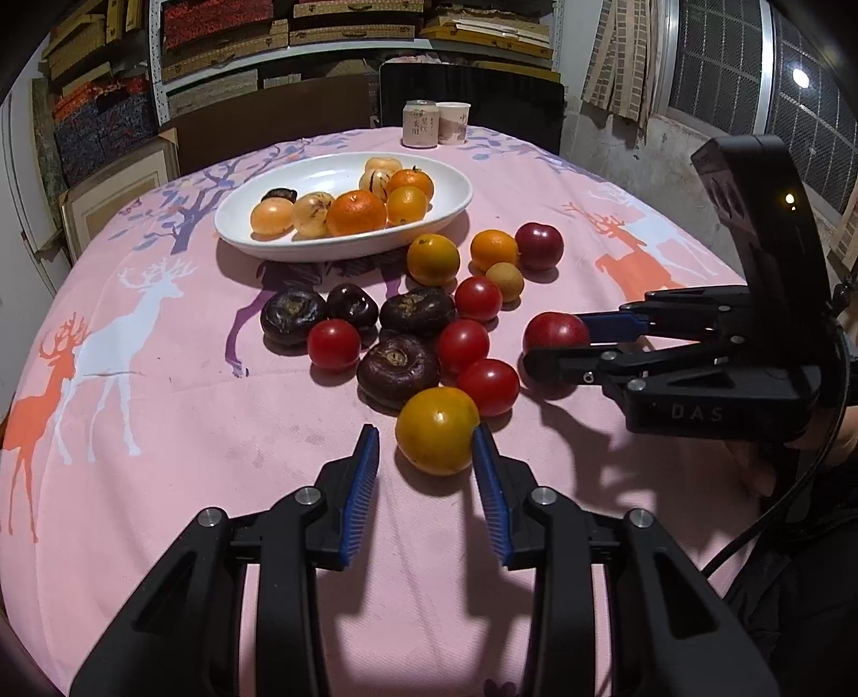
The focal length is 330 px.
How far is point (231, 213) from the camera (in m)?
0.273
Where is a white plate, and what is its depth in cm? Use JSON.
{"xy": [335, 172], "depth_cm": 36.9}
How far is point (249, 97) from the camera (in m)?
0.871
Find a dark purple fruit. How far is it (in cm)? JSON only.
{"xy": [397, 369], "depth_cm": 16.1}
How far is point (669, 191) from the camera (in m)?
1.057
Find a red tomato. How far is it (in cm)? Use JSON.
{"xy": [489, 380], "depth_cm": 15.2}
